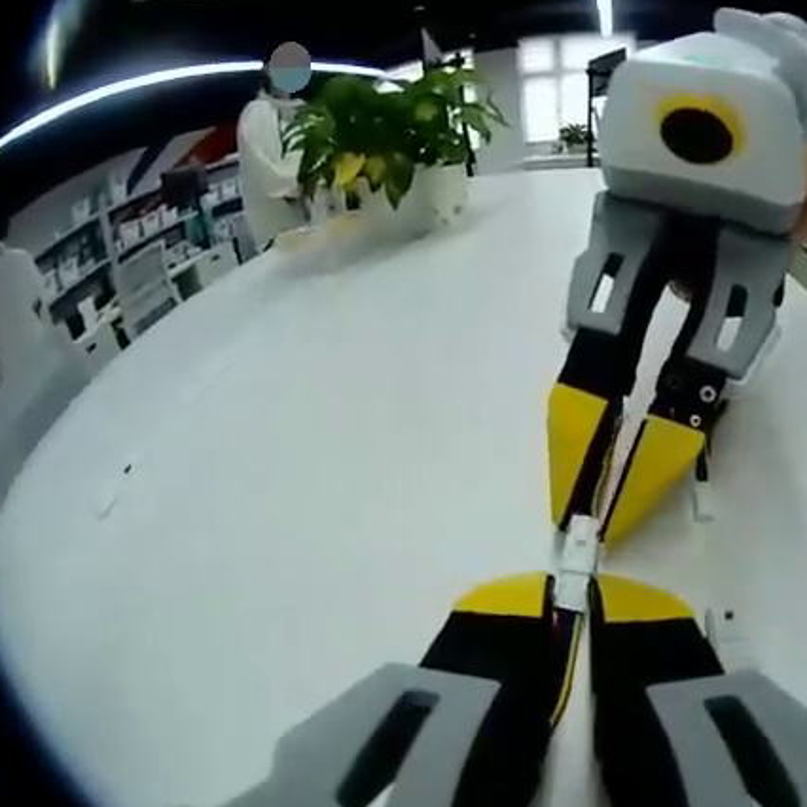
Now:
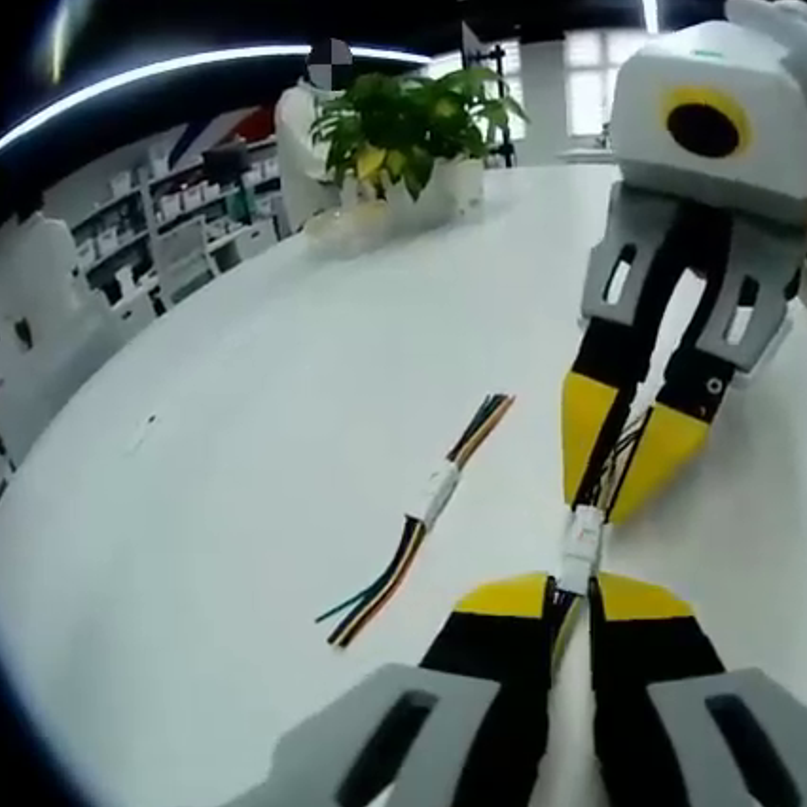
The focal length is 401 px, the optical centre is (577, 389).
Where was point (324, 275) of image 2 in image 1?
[303, 294]
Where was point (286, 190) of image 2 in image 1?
[249, 209]
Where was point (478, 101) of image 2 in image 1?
[456, 104]
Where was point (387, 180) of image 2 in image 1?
[365, 189]
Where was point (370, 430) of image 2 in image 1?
[410, 474]
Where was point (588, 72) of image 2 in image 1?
[542, 79]
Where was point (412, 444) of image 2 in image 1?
[471, 486]
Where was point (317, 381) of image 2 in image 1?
[323, 416]
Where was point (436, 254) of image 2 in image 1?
[426, 266]
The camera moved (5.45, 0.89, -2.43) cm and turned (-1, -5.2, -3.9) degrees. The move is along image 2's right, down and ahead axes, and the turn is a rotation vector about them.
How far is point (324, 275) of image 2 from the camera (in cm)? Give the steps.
Same point in image 1: (303, 294)
Lens distortion: too large to triangulate
Estimated depth ≈ 49.0 cm
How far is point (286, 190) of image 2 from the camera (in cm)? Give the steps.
Same point in image 1: (249, 209)
Lens distortion: too large to triangulate
Estimated depth ≈ 101.1 cm
